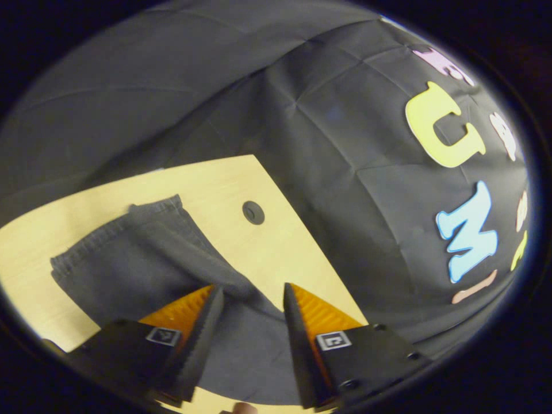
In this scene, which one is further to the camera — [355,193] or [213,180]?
[355,193]

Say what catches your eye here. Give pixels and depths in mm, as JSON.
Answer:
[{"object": "table", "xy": [211, 184], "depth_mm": 372}, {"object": "legs", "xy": [136, 259], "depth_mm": 177}, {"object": "hemmed cuffs", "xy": [113, 230], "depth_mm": 170}]

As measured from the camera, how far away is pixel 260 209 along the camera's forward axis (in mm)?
450

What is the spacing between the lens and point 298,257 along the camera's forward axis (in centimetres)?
45.5

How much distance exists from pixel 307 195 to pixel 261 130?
0.422m

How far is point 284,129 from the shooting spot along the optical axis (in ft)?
2.504

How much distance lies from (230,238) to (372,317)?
32.61 inches

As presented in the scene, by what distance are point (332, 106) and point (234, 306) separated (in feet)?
2.677

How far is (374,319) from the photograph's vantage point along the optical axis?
24.95 inches

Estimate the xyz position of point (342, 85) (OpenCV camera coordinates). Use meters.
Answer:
(0.298, -0.576, 0.580)

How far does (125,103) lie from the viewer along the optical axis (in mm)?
426

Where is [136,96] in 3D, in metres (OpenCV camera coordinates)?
(-0.534, -0.512, 0.441)

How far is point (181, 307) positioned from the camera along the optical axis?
0.283ft

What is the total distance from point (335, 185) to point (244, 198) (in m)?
0.411

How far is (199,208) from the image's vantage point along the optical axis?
1.035 ft

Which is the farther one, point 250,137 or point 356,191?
point 250,137

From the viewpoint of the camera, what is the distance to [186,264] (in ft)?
0.732

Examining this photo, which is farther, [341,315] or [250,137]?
[250,137]
